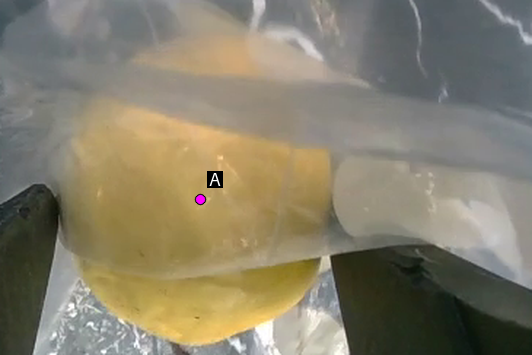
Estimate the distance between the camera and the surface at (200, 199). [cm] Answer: Roughly 12.6 cm.
